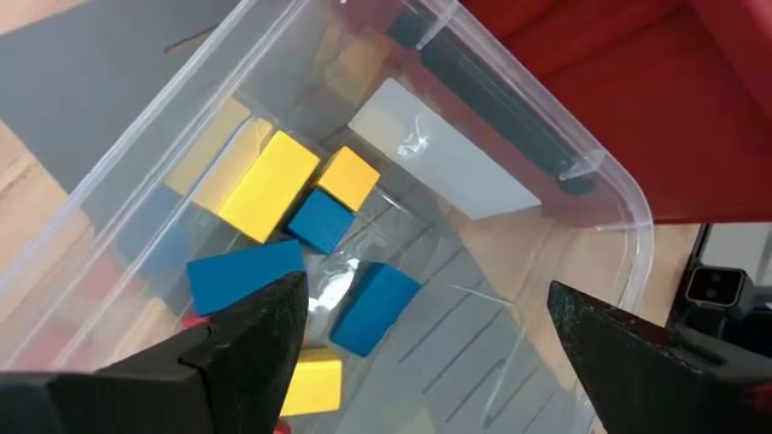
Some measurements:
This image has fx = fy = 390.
Is the small blue cube at [322, 218] over 0.064 m wide? Write 1 for yes and 0 for no.
0

is the small yellow cube at [350, 176] down or up from the blue block at [387, 289] in the photo? one word answer
Up

Take the blue block at [387, 289] as the reference point: in the frame, is the small blue cube at [322, 218] up or down from it?
Up

Is the width of the blue block at [387, 289] too great for fingers that open to 0.02 m? Write 1 for yes and 0 for no.
1

Is the small yellow cube at [350, 176] over 0.064 m wide? Write 1 for yes and 0 for no.
0

